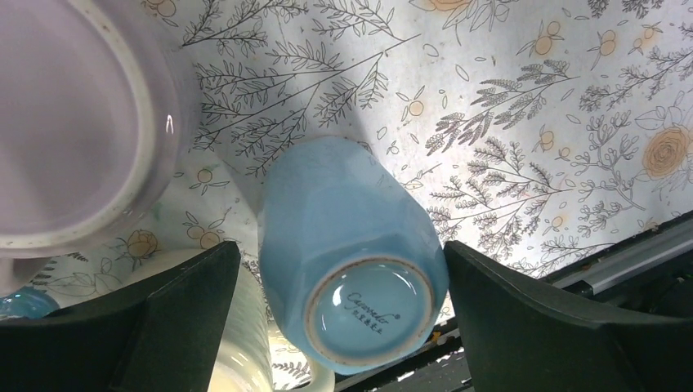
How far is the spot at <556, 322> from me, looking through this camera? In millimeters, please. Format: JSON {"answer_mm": 70}
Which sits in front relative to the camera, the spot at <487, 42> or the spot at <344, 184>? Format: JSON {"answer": "spot at <344, 184>"}
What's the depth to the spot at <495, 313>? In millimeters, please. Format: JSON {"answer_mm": 99}
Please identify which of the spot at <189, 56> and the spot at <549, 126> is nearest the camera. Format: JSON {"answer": "spot at <189, 56>"}
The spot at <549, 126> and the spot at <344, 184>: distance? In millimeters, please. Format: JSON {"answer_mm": 173}
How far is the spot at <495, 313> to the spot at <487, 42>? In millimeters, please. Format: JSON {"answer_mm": 173}
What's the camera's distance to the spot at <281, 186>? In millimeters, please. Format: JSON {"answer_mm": 166}
